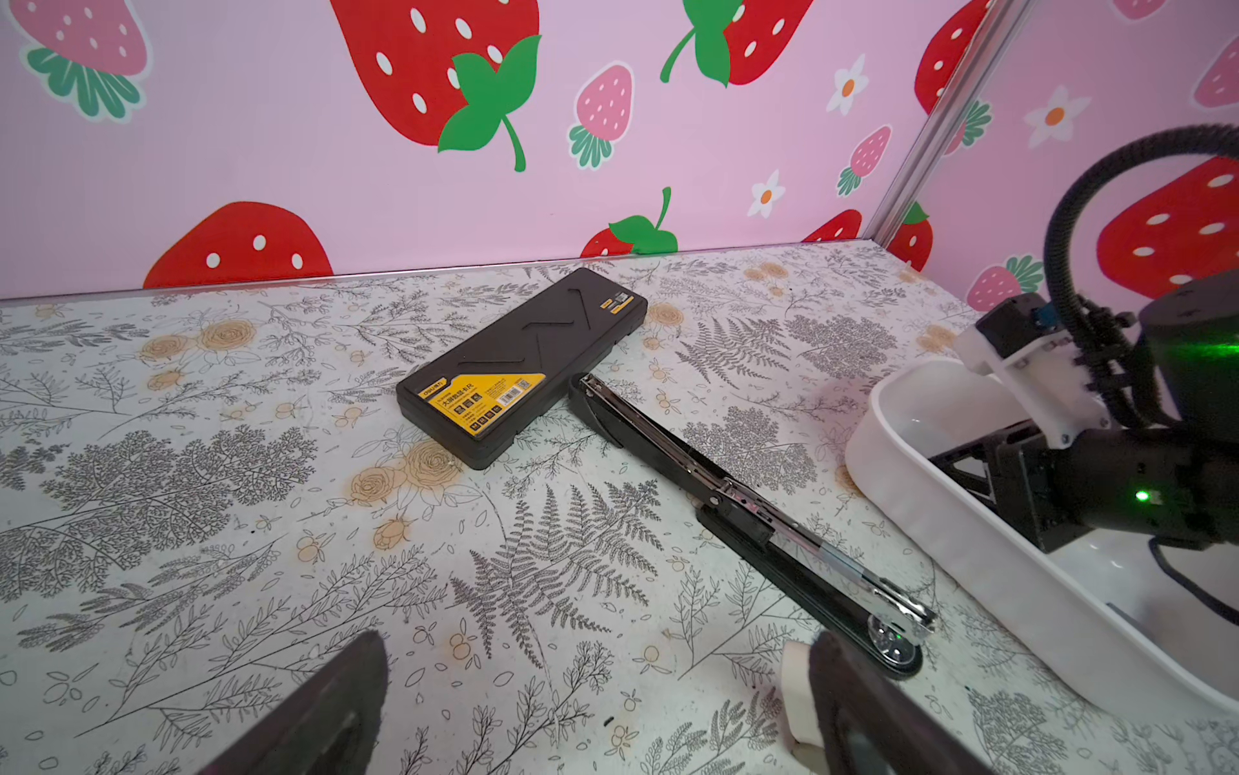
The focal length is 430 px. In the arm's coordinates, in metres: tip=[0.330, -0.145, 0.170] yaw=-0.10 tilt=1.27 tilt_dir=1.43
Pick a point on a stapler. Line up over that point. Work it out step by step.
Stapler: at (737, 497)
Where the gripper would land: below the image
Error right in the image ≈ 0.113 m
Error up in the image ≈ 0.142 m
Image right, in the arm's axes = (cos(yaw), sin(yaw)) = (cos(-0.10), sin(-0.10)) = (0.995, -0.100)
Image up, in the arm's axes = (-sin(yaw), cos(yaw)) = (0.100, 0.995)
Move = error right × image right + error up × image up = 0.113 × (0.995, -0.100) + 0.142 × (0.100, 0.995) = (0.127, 0.130) m
Goal = tip + move = (0.330, -0.145) + (0.127, 0.130) = (0.457, -0.015) m
Length of the move = √(0.127² + 0.130²) = 0.182 m
Lined up before the move (within 0.02 m)? 0.182 ≥ 0.02, so no
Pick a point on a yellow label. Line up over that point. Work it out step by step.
Yellow label: at (475, 402)
Where the gripper would land: below the image
Error right in the image ≈ -0.076 m
Error up in the image ≈ 0.203 m
Image right, in the arm's axes = (cos(yaw), sin(yaw)) = (cos(-0.10), sin(-0.10)) = (0.995, -0.100)
Image up, in the arm's axes = (-sin(yaw), cos(yaw)) = (0.100, 0.995)
Move = error right × image right + error up × image up = -0.076 × (0.995, -0.100) + 0.203 × (0.100, 0.995) = (-0.055, 0.210) m
Goal = tip + move = (0.330, -0.145) + (-0.055, 0.210) = (0.275, 0.065) m
Length of the move = √((-0.055)² + 0.210²) = 0.217 m
Lined up before the move (within 0.02 m)? 0.217 ≥ 0.02, so no
